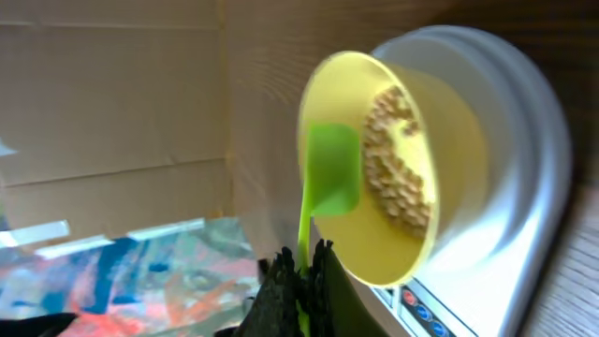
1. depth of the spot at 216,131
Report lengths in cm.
92.5 cm
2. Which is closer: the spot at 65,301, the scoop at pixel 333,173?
the scoop at pixel 333,173
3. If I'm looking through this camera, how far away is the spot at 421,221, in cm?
16.7 cm
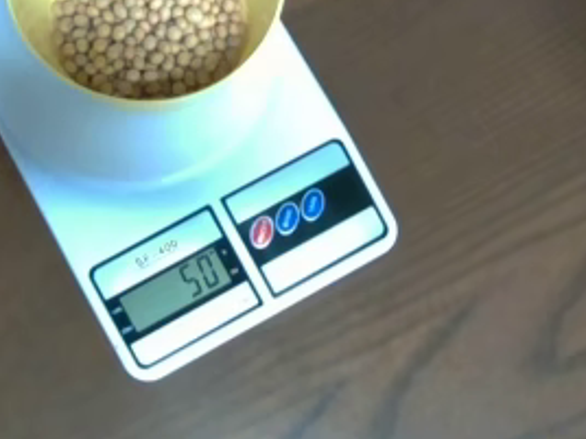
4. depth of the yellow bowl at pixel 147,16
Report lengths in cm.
32.7 cm
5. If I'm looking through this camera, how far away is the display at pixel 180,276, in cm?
33.8 cm
